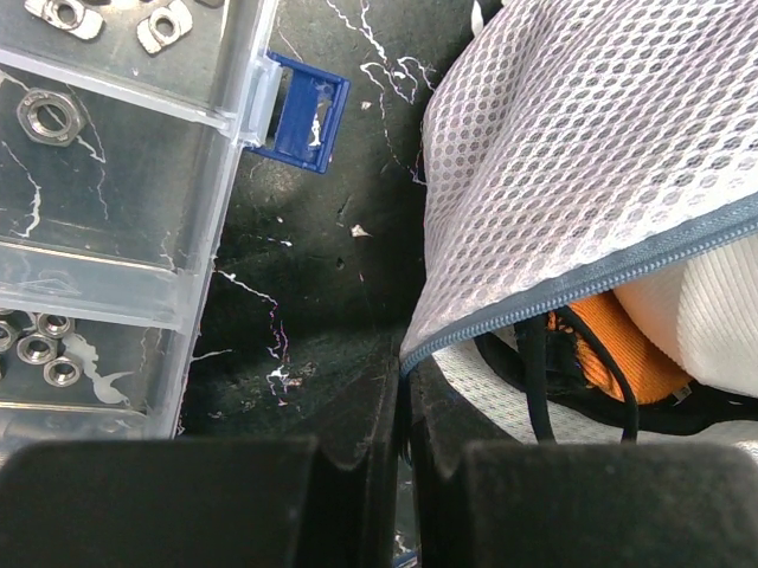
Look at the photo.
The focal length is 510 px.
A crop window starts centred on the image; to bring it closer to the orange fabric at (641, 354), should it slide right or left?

Right.

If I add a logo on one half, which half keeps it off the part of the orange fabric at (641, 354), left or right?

Left.

